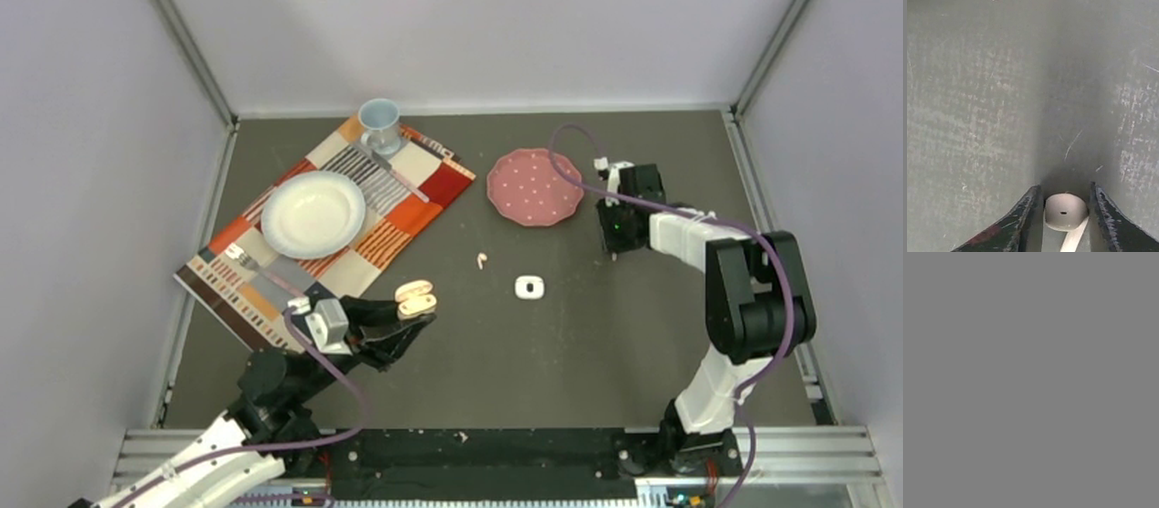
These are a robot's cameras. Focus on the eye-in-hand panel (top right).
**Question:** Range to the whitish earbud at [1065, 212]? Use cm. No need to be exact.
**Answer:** Roughly 14 centimeters.

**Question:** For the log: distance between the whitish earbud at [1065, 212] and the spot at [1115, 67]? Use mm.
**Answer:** About 61 millimeters.

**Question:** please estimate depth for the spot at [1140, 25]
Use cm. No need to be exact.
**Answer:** The spot at [1140, 25] sits about 13 centimeters away.

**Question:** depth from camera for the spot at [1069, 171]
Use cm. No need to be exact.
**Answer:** Around 15 centimeters.

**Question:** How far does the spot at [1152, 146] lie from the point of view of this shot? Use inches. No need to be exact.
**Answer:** About 6 inches from the camera.

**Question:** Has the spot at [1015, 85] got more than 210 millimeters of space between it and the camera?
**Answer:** nope

